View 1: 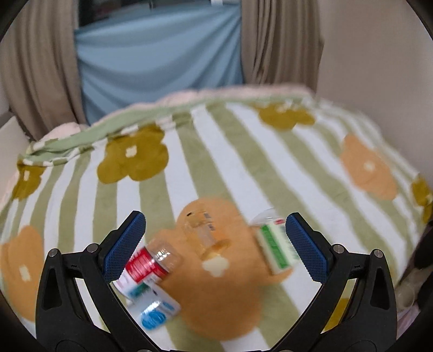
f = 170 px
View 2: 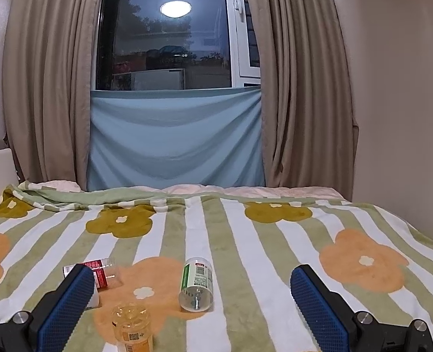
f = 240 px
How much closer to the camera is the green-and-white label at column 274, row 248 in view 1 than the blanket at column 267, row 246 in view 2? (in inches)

13.9 in.

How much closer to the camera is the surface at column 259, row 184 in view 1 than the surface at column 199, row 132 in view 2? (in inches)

37.6 in.

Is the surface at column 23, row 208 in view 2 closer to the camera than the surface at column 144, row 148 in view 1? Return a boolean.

False

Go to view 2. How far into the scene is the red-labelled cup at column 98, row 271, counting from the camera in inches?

Around 15.9 in.

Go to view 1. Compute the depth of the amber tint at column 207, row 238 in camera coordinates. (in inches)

Around 13.0 in.

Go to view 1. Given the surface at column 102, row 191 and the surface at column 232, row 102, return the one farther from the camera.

The surface at column 232, row 102.

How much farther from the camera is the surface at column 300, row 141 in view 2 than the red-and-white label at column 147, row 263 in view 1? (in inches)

43.2 in.

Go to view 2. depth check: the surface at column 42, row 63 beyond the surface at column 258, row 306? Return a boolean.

True

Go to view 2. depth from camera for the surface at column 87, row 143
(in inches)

Around 50.4 in.

